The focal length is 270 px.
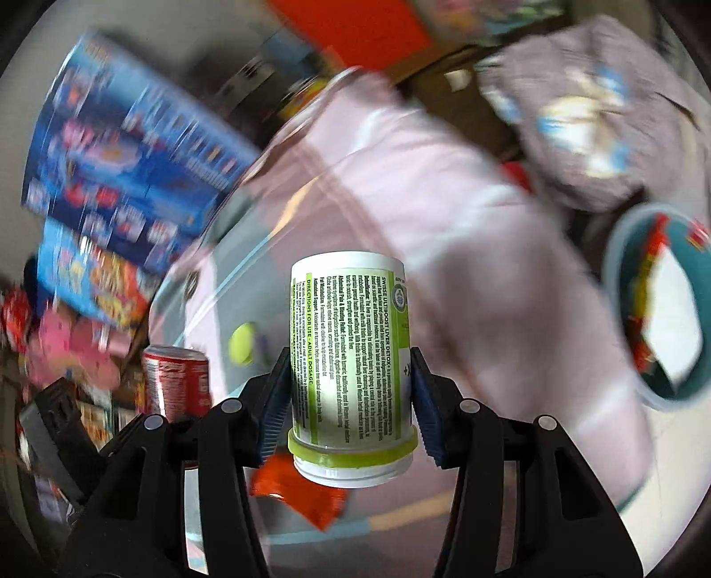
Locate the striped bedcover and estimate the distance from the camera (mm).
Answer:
[467, 249], 227 mm

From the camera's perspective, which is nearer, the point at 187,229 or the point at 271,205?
the point at 271,205

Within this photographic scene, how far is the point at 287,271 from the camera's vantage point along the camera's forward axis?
1.179ft

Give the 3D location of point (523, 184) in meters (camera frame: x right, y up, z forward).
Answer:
(0.448, 0.266, 0.577)

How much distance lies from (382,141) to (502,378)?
276mm

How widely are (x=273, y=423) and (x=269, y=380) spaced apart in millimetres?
16

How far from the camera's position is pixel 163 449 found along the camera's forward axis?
0.051 meters

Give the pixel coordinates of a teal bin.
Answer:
(662, 391)

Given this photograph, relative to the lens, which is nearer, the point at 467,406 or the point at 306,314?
the point at 467,406

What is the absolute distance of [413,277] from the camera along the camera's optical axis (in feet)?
0.822

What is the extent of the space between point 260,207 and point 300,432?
425mm

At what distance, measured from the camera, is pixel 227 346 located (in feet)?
1.256

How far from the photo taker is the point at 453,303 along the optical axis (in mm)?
218

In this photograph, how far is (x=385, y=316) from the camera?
0.094 metres

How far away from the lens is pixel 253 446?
0.064 metres

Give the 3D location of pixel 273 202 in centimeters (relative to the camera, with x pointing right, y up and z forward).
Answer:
(-12.7, 13.7, 42.2)

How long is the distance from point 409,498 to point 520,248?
22.4cm

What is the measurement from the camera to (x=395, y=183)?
285 millimetres

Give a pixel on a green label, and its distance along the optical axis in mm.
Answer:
(351, 369), 88 mm

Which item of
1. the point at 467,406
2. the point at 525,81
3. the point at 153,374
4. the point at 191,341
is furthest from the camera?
the point at 191,341
